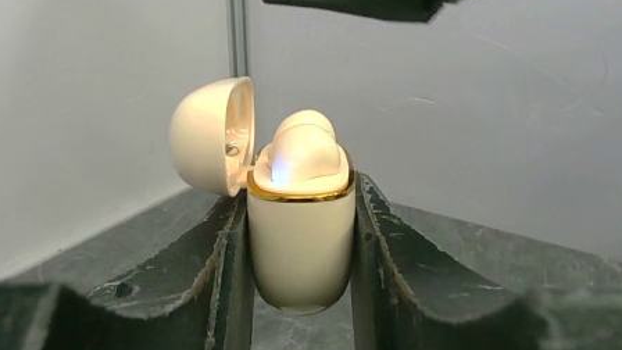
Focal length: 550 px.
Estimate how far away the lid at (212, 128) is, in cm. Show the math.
Real size ≈ 2.2 cm
Edges: (212, 82), (212, 192)
Apparent size = 192 − 82 = 110 px
Depth = focal length × real size / apparent size = 550 × 2.2 / 110 = 11.0 cm
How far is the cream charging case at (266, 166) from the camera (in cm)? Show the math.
Real size ≈ 5.0 cm
Edges: (210, 83), (346, 285)
Apparent size = √((346 − 210)² + (285 − 83)²) = 244 px
Depth = focal length × real size / apparent size = 550 × 5.0 / 244 = 11.3 cm
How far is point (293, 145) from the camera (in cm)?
11.1
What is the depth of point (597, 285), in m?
0.662
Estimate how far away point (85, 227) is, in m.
0.804
